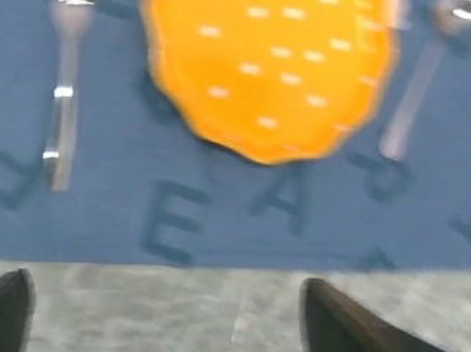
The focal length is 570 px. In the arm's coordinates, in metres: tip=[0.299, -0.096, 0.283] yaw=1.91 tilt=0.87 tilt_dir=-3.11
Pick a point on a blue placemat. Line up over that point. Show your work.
Blue placemat: at (155, 198)
Spot straight below the gripper: (52, 221)
Offset right in the picture ≈ 0.074 m
Offset up in the picture ≈ 0.017 m
Picture right, in the arm's axes = (cos(yaw), sin(yaw)) = (cos(1.91), sin(1.91)) = (-0.333, 0.943)
Picture up, in the arm's axes = (-sin(yaw), cos(yaw)) = (-0.943, -0.333)
Move = offset right × picture right + offset up × picture up = 0.074 × (-0.333, 0.943) + 0.017 × (-0.943, -0.333) = (-0.041, 0.064) m
Goal = tip + move = (0.299, -0.096) + (-0.041, 0.064) = (0.258, -0.032) m
Length of the move = √((-0.041)² + 0.064²) = 0.076 m
Lined up before the move (within 0.02 m)? 0.076 ≥ 0.02, so no
